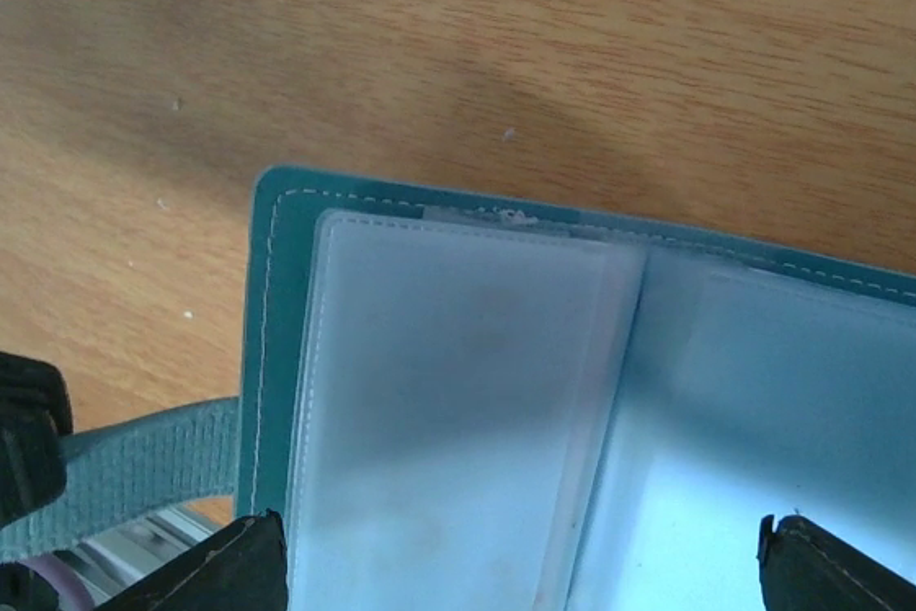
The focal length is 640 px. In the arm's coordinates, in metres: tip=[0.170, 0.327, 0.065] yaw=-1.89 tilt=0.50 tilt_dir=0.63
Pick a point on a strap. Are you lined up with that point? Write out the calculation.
Strap: at (151, 463)
Where the gripper would land: (610, 450)
Gap right in the picture ≈ -0.060 m
Gap up in the picture ≈ 0.010 m (measured parallel to the ground, though from here the point appears below the landing spot)
Picture right, in the arm's axes = (cos(yaw), sin(yaw)) = (cos(-1.89), sin(-1.89)) = (-0.314, -0.949)
Picture up, in the arm's axes = (-sin(yaw), cos(yaw)) = (0.949, -0.314)
Move = gap right * picture right + gap up * picture up = -0.060 * (-0.314, -0.949) + 0.010 * (0.949, -0.314) = (0.028, 0.054) m
New position = tip + move = (0.170, 0.327) + (0.028, 0.054) = (0.198, 0.381) m
Distance to move = sqrt(0.028^2 + 0.054^2) = 0.061 m
Lined up (within 0.02 m)? 0.061 >= 0.02, so no
